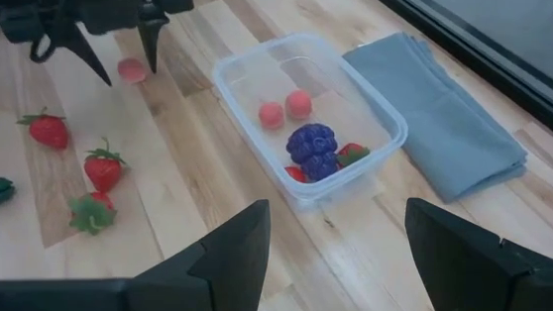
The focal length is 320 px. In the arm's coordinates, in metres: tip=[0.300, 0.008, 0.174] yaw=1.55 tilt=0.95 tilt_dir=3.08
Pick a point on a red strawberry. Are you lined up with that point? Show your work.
Red strawberry: at (48, 129)
Where the gripper would land if lowered vertically: (311, 304)
Error right in the picture ≈ -0.279 m
Error up in the picture ≈ 0.165 m
Picture right, in the arm's axes = (cos(yaw), sin(yaw)) = (cos(1.55), sin(1.55)) = (0.021, 1.000)
Picture up, in the arm's axes = (-sin(yaw), cos(yaw)) = (-1.000, 0.021)
Move = error right × picture right + error up × picture up = -0.279 × (0.021, 1.000) + 0.165 × (-1.000, 0.021) = (-0.171, -0.276) m
New position = tip + move = (0.300, 0.008) + (-0.171, -0.276) = (0.129, -0.268) m
Distance to move = √((-0.171)² + (-0.276)²) = 0.325 m
Lined up (within 0.02 m)? 0.325 ≥ 0.02, so no
